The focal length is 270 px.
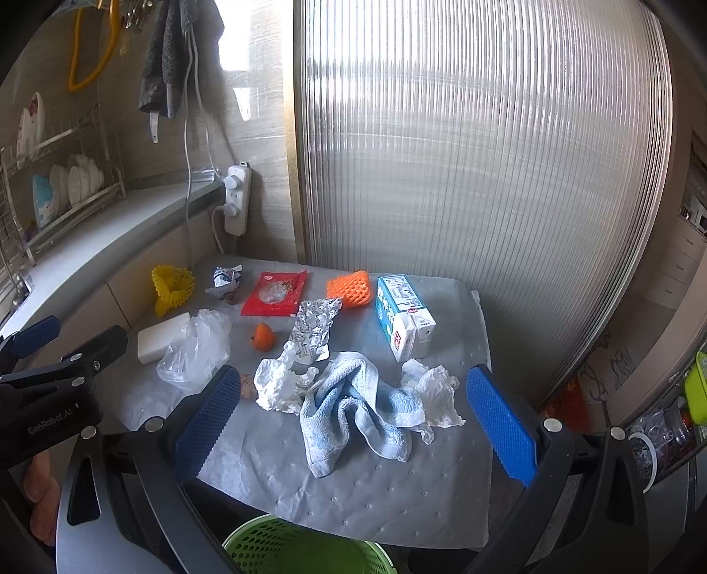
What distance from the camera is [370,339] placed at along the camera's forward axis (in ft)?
1.212

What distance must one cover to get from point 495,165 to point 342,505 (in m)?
0.523

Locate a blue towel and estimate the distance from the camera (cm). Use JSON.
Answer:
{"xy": [354, 406], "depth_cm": 26.0}

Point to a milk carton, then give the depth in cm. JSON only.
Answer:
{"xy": [404, 322], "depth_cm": 30.8}

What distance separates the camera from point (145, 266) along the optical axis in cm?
39.5

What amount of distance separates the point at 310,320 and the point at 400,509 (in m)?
0.278

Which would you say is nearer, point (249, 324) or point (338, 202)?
point (249, 324)

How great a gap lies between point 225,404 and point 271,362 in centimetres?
20.1

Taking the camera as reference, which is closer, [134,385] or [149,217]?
[134,385]

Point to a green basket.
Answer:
(305, 552)

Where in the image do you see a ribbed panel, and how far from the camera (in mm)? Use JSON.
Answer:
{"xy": [477, 177], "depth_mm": 408}

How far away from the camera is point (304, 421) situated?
0.807 feet

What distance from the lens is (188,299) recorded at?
434 mm

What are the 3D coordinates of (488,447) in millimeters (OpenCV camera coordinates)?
(159, 182, 250)

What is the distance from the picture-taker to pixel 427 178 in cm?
43.6

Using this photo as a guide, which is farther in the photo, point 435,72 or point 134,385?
point 435,72

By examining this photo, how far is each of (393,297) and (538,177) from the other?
34.7 cm

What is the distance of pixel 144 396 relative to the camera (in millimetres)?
270

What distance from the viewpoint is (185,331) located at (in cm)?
32.1

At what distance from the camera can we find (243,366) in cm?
32.6

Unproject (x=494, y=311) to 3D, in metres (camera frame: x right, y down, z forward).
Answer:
(0.314, 0.044, 0.546)
